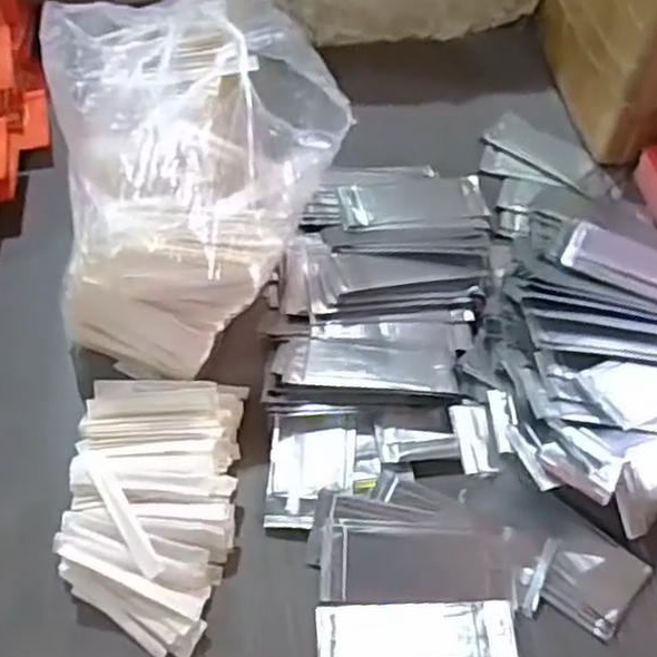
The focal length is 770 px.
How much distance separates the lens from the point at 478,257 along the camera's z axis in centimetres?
62.3

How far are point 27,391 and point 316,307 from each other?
0.240 metres

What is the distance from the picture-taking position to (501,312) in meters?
0.572

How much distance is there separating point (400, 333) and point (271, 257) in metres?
0.118

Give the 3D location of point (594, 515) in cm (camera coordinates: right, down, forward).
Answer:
(17.6, 12.5, 50.8)

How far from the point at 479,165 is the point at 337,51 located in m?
0.209

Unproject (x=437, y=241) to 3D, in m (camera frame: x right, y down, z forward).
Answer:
(0.085, -0.066, 0.627)

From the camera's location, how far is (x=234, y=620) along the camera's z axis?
47.3cm

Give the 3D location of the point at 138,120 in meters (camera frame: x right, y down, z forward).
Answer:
(-0.114, -0.122, 0.480)

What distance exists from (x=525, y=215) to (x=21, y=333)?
0.424m

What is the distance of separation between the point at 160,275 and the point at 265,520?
0.569 ft

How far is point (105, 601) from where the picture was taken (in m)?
0.473

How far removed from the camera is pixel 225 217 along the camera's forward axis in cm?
51.9

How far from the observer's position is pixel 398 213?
0.646m

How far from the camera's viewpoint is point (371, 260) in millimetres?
598

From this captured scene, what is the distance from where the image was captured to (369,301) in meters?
0.572

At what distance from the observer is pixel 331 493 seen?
50.7 centimetres

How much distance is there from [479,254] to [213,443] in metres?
0.263
